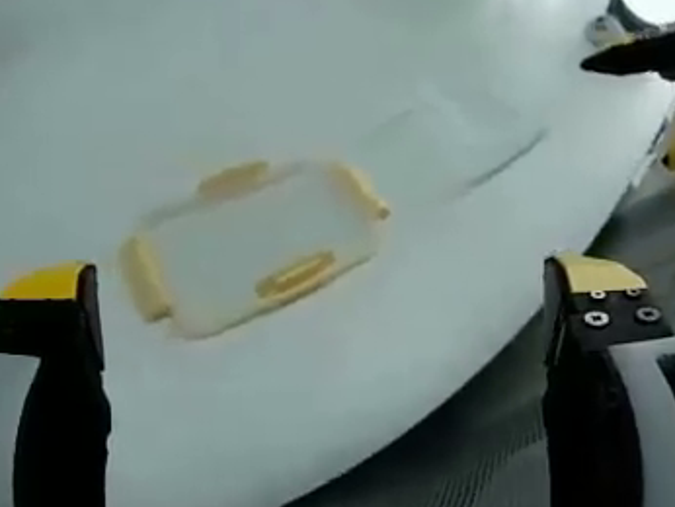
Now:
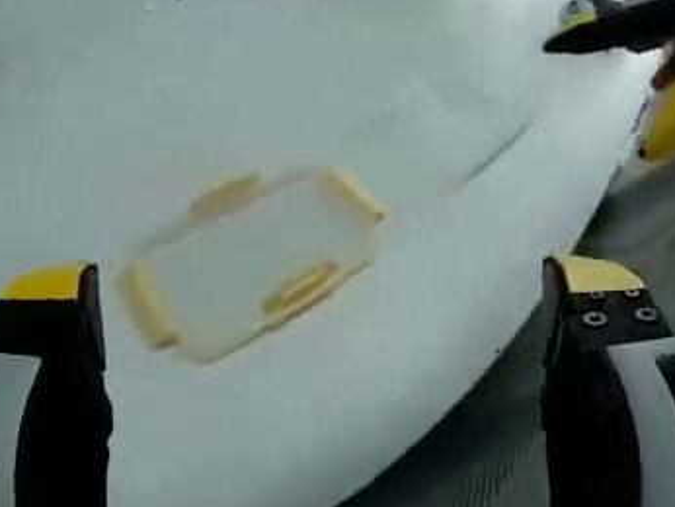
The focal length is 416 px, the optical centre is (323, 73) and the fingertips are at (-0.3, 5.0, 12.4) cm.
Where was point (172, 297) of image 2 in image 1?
[172, 271]
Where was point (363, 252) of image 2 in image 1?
[365, 247]
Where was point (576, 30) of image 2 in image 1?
[610, 51]
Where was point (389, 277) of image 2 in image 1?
[389, 274]
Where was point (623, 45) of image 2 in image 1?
[656, 71]
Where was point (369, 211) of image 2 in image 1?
[373, 207]
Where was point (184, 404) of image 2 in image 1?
[171, 378]
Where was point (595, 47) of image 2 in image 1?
[629, 71]
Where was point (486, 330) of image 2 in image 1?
[484, 333]
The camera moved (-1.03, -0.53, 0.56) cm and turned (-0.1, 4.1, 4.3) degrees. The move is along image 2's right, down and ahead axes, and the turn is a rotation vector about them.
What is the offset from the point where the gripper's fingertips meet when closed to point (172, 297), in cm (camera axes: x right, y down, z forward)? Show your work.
Same point in image 1: (172, 271)
Lens distortion: too large to triangulate
Estimated depth ~ 24.5 cm
Right of the camera ~ -10.5 cm
Down from the camera ~ 15.5 cm
From the fingertips = (right, down, depth) - fingertips = (-10.5, 15.5, 24.5) - (-0.3, 5.0, 12.4) = (-10.2, 10.5, 12.1) cm
Between the fingers? no
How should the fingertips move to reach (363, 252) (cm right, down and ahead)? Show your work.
Same point in image 1: (365, 247)
Lens distortion: small
Corrected for the turn = (365, 247) rotated by (0.1, -4.1, -4.3) degrees = (348, 243)
Disparity in x = 348 - 363 = -15 px
Pixels from centre = 348 - 323 = 25 px
Depth = (focal length * move right - pixels from centre * move ahead) / disparity = (416 * (-1.03) - 25 * 0.56) / (-15) = (-428.48 - 14) / (-15) = -442.48 / (-15) = 29.5 cm
Right of the camera ~ 3.1 cm
Down from the camera ~ 13.6 cm
From the fingertips = (right, down, depth) - fingertips = (3.1, 13.6, 29.5) - (-0.3, 5.0, 12.4) = (3.4, 8.6, 17.1) cm
Between the fingers? no
